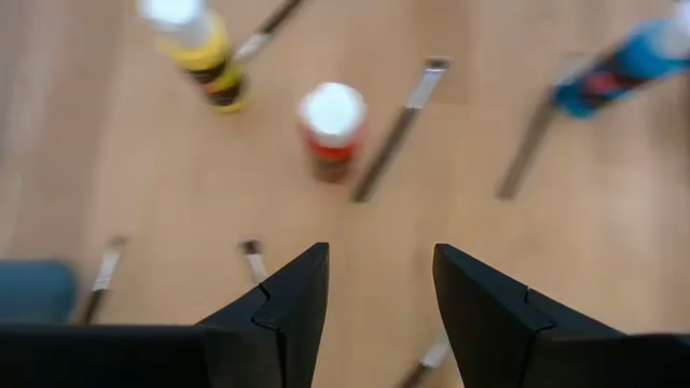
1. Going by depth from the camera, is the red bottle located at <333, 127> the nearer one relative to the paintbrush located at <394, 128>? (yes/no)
yes
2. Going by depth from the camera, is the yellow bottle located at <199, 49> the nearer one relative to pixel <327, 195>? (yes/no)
yes
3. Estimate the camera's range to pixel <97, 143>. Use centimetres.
roughly 25.7 cm
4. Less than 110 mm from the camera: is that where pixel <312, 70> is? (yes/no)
no
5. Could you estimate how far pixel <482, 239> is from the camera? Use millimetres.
roughly 260 mm
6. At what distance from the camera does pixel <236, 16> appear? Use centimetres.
roughly 28.1 cm
